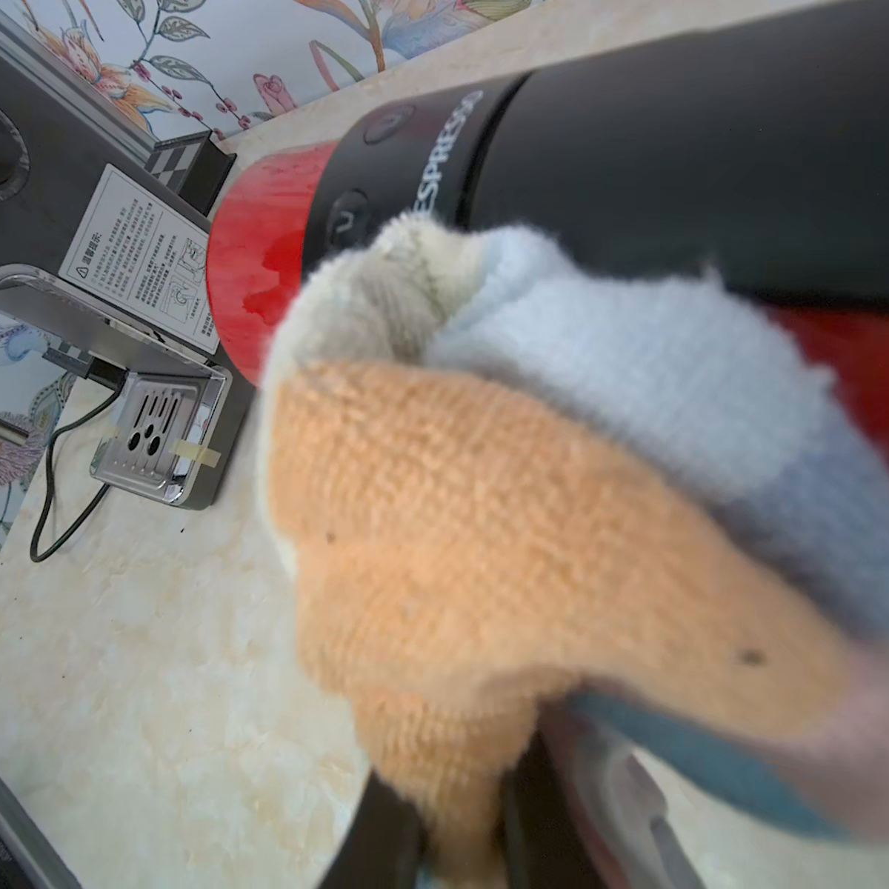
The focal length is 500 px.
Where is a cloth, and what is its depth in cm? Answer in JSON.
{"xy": [398, 470], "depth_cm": 5.5}
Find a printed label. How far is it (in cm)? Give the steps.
Location: (137, 254)
Edge pixels: (132, 313), (182, 216)
Size in pixels = sqrt((182 - 132)^2 + (313 - 216)^2) = 109 px
Real size: about 8.1 cm
Distance from the camera = focal length * real size / size in pixels = 500 * 8.1 / 109 = 37.2 cm
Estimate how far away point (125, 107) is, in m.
0.69
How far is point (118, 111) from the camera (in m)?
0.70
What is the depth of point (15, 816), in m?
0.42
